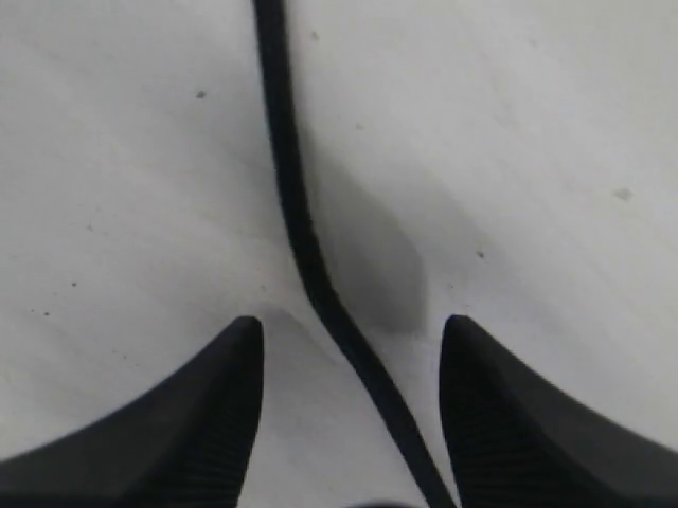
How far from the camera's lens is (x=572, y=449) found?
70 mm

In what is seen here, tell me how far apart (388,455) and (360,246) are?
62 millimetres

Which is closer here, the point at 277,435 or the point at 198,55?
the point at 198,55

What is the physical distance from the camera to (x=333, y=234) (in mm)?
131

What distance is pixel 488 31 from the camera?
0.123 m

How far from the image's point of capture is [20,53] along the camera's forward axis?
0.117 metres

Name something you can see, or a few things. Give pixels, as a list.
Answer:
- black cord [290, 201]

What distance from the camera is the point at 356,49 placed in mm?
122

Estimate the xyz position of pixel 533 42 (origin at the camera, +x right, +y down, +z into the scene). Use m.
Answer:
(0.046, -0.045, 0.124)

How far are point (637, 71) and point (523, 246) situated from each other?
5.0 cm

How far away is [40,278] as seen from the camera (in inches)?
5.07

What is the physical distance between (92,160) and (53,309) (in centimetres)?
3.9

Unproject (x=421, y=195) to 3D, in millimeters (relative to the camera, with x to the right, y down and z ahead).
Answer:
(21, -9, 131)

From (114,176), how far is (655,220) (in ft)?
0.446

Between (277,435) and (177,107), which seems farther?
(277,435)

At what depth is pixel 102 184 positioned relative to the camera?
125 millimetres

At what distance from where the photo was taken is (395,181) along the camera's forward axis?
130mm
